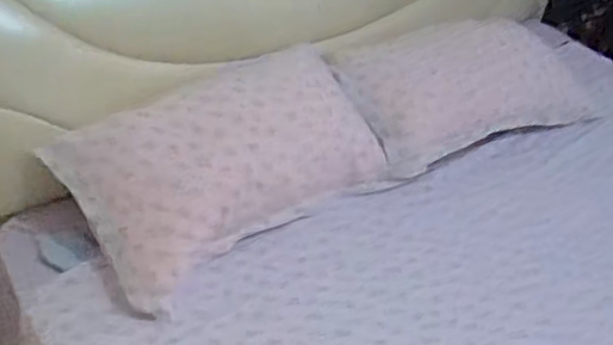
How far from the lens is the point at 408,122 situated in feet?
5.498

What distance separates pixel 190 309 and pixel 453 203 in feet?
2.089

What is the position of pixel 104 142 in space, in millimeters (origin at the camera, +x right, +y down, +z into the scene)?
(-378, -55, 1300)

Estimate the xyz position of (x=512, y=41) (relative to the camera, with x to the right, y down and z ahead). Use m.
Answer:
(0.518, -0.329, 1.733)

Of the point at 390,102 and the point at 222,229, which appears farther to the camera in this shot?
the point at 390,102

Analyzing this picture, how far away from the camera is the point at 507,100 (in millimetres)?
1681

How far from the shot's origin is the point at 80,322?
4.096 ft

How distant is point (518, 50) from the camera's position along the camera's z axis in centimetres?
172.4

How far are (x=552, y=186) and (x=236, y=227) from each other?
94.5cm

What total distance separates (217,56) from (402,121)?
1.569 feet

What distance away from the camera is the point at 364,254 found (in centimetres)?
131.4

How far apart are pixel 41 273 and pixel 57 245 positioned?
6.8cm

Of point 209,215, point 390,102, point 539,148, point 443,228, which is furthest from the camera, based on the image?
point 539,148

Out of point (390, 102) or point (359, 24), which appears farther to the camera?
point (359, 24)

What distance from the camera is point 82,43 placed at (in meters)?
1.482

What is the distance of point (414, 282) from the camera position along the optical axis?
1.328 metres

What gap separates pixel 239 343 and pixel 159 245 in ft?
0.777

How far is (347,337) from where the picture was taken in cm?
125.7

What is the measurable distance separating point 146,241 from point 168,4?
0.599m

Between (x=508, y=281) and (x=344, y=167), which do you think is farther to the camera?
(x=344, y=167)

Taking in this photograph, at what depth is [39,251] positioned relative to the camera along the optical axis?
1346 mm

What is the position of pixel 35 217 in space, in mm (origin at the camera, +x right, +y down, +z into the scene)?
(-555, 94, 1415)

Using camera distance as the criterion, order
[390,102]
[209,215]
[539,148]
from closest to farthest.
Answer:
[209,215] → [390,102] → [539,148]
